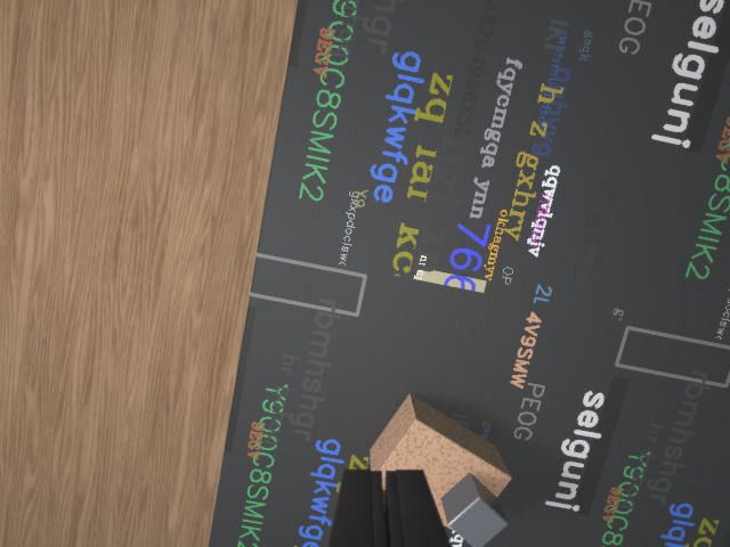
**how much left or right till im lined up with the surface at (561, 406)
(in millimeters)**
right: 149

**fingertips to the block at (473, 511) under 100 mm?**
no

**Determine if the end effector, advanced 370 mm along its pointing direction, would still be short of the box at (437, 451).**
no

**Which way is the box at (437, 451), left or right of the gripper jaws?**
right

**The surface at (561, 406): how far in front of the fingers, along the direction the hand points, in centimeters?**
24.5

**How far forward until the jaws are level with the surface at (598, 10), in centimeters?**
24.3

